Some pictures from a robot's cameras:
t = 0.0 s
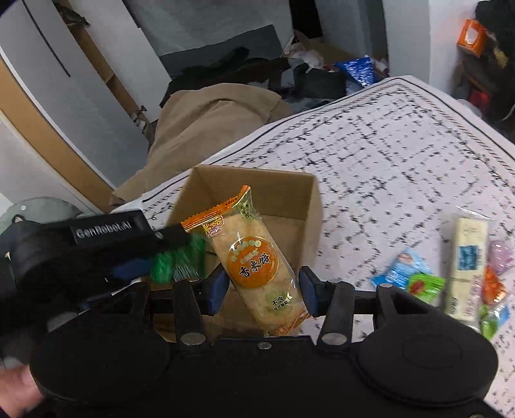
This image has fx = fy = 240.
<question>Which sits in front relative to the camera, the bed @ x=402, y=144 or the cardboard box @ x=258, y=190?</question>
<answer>Of the bed @ x=402, y=144 and the cardboard box @ x=258, y=190, the lower depth value goes to the cardboard box.</answer>
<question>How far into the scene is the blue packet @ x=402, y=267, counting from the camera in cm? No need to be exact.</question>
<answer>Along the camera's viewing axis, the blue packet @ x=402, y=267 is 23 centimeters out.</answer>
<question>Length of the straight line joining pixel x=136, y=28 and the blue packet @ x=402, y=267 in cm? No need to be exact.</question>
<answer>In the real scene, pixel x=136, y=28 and the blue packet @ x=402, y=267 are separated by 176 centimeters, point to point.</answer>
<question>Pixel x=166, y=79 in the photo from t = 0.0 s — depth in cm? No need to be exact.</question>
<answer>The estimated depth of pixel x=166, y=79 in the photo from t = 0.0 s from the camera is 139 centimeters.</answer>
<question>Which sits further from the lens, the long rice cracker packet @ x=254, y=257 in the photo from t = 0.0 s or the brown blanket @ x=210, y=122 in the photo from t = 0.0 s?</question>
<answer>Seen from the camera, of the brown blanket @ x=210, y=122 in the photo from t = 0.0 s and the long rice cracker packet @ x=254, y=257 in the photo from t = 0.0 s the further one is the brown blanket.</answer>
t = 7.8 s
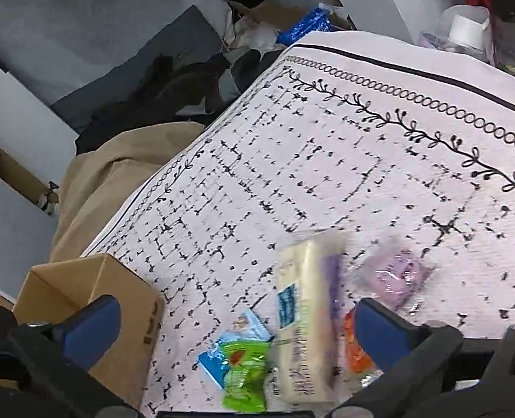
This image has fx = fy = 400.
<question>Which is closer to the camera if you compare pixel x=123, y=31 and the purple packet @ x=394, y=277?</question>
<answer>Comparing pixel x=123, y=31 and the purple packet @ x=394, y=277, the smaller distance from the camera belongs to the purple packet @ x=394, y=277.</answer>
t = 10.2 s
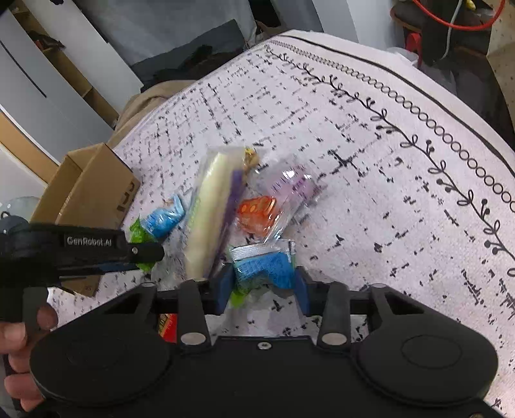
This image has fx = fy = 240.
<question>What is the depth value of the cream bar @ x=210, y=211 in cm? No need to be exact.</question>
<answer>The camera sees the cream bar @ x=210, y=211 at a depth of 18 centimeters.</answer>
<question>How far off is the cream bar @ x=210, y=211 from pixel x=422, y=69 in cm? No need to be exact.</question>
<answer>Going straight from pixel x=422, y=69 to the cream bar @ x=210, y=211 covers 67 centimeters.</answer>
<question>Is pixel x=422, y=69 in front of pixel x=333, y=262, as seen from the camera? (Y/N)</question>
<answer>N.</answer>
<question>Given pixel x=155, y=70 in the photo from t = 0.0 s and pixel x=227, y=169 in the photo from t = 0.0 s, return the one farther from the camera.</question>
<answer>Between pixel x=155, y=70 in the photo from t = 0.0 s and pixel x=227, y=169 in the photo from t = 0.0 s, the more distant from the lens is pixel x=155, y=70 in the photo from t = 0.0 s.</answer>
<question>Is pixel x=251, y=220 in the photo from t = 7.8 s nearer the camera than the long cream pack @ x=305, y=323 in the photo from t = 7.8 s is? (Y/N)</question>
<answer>N.</answer>
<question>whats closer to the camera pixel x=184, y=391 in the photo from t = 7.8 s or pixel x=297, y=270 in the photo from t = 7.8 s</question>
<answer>Measured from the camera, the closer of pixel x=184, y=391 in the photo from t = 7.8 s and pixel x=297, y=270 in the photo from t = 7.8 s is pixel x=297, y=270 in the photo from t = 7.8 s.</answer>
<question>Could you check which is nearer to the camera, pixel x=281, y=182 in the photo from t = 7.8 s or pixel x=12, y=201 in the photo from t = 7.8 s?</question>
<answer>Between pixel x=281, y=182 in the photo from t = 7.8 s and pixel x=12, y=201 in the photo from t = 7.8 s, the one more in the foreground is pixel x=281, y=182 in the photo from t = 7.8 s.</answer>
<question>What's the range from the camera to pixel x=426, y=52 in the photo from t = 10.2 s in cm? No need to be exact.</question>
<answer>Seen from the camera, pixel x=426, y=52 in the photo from t = 10.2 s lies at a depth of 41 centimeters.</answer>
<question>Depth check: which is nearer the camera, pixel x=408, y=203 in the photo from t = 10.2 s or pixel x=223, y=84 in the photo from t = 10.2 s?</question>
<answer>Of pixel x=408, y=203 in the photo from t = 10.2 s and pixel x=223, y=84 in the photo from t = 10.2 s, the one in front from the camera's view is pixel x=408, y=203 in the photo from t = 10.2 s.</answer>
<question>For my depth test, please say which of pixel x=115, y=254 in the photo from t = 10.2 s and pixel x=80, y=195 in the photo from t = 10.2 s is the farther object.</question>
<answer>Seen from the camera, of pixel x=115, y=254 in the photo from t = 10.2 s and pixel x=80, y=195 in the photo from t = 10.2 s the further one is pixel x=80, y=195 in the photo from t = 10.2 s.</answer>
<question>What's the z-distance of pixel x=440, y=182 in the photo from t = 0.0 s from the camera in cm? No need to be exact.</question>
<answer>The camera sees pixel x=440, y=182 in the photo from t = 0.0 s at a depth of 27 centimeters.</answer>
